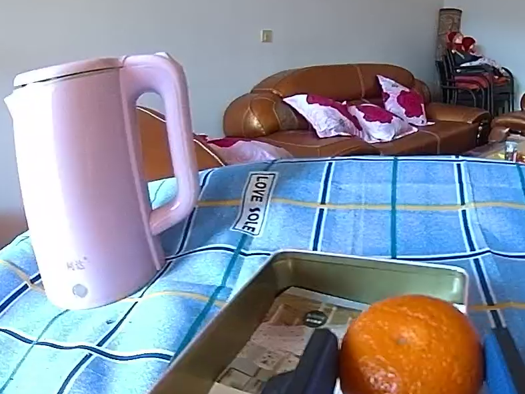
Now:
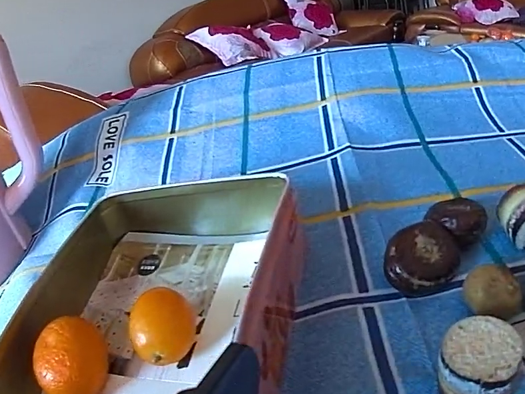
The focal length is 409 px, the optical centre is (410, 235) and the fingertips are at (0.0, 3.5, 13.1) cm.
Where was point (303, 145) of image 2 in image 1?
[446, 242]
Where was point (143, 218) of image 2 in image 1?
[310, 277]
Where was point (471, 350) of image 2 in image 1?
out of view
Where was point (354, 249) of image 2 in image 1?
[503, 337]
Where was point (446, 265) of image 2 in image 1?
out of view
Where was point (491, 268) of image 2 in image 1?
out of view
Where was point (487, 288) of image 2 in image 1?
out of view
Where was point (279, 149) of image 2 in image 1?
[424, 242]
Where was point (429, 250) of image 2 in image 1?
out of view
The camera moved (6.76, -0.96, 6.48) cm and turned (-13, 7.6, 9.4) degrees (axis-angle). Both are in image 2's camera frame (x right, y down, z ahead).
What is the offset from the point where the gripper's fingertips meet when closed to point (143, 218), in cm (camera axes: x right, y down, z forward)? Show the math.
In image 1: (310, 277)
Lens distortion: too large to triangulate
Depth by eye ≈ 24.1 cm
Right of the camera ≈ -18.6 cm
Down from the camera ≈ -1.2 cm
Offset = (right, down, depth) − fingertips = (-18.6, -1.2, 24.1) − (0.0, 3.5, 13.1) = (-18.6, -4.7, 11.0) cm
Between the fingers? no
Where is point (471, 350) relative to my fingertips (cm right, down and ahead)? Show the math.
In image 1: out of view, so can't triangulate
Depth by eye ≈ 14.9 cm
Right of the camera = (x − centre x) × depth ÷ focal length = (471 − 410) × 14.9 ÷ 409 = 2.2 cm
Down from the camera = (y − centre y) × depth ÷ focal length = (350 − 235) × 14.9 ÷ 409 = 4.2 cm
Offset = (right, down, depth) − fingertips = (2.2, 4.2, 14.9) − (0.0, 3.5, 13.1) = (2.2, 0.7, 1.8) cm
Between the fingers? no
